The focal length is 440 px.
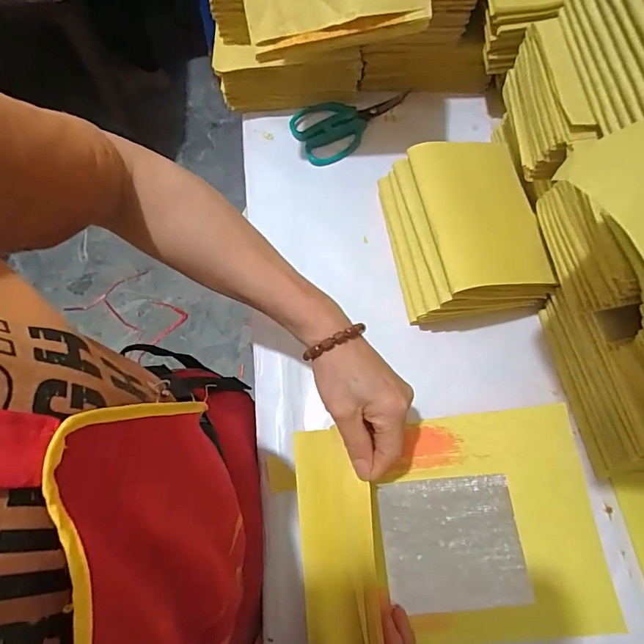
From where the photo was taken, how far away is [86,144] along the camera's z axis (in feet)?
0.866

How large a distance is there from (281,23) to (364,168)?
17.5 centimetres

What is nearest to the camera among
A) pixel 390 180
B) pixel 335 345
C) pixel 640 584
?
pixel 335 345

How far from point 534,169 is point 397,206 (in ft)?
0.423

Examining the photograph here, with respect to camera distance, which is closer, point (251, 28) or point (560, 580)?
point (560, 580)

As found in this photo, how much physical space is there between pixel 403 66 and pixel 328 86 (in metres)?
0.093

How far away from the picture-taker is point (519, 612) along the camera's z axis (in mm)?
322

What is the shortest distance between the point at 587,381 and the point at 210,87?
71.30 inches

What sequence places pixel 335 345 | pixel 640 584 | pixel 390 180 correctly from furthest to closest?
pixel 390 180 → pixel 640 584 → pixel 335 345

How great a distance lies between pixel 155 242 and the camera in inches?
12.22

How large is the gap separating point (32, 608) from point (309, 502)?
0.219 meters

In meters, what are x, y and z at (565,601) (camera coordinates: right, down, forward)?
(0.177, 0.204, 0.320)

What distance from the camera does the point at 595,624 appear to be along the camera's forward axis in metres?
0.313

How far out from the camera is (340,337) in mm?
314

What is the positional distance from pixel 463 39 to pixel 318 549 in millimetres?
538

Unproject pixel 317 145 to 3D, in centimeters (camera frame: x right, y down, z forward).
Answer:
(-0.6, -21.7, 54.1)

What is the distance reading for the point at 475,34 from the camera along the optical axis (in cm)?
48.9

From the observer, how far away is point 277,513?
387 mm

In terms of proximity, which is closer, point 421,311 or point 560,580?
point 560,580

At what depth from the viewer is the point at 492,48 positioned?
0.463m

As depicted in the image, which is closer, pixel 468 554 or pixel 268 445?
pixel 468 554

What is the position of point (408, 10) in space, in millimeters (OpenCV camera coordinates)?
(73, -265, 375)

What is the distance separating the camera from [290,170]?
1.737 feet
